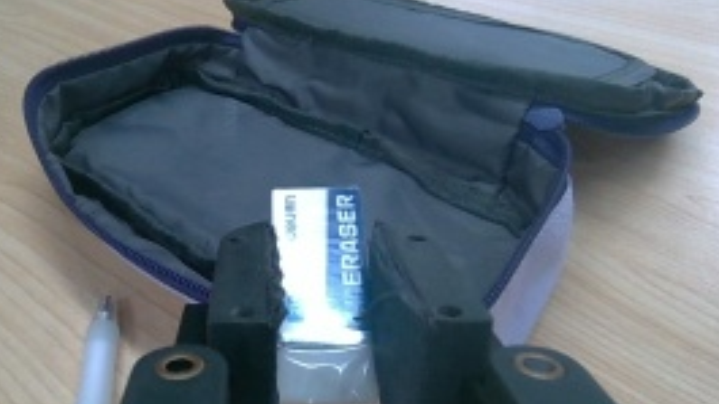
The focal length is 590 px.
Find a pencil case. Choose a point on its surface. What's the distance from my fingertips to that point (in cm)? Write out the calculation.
Where the fingertips would meet: pixel (319, 272), depth: about 11.2 cm
Pencil case: pixel (386, 96), depth: about 25.9 cm
Ahead = object depth - fingertip depth = 25.9 - 11.2 = 14.7 cm
Right of the fingertips: about 4.1 cm
Down from the fingertips: about -6.9 cm
Total distance = sqrt(ahead^2 + right^2 + down^2) = sqrt(14.7^2 + 4.1^2 + (-6.9)^2) = 16.7 cm
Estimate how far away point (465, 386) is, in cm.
7.4
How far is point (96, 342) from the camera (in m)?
0.200
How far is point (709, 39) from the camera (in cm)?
30.3
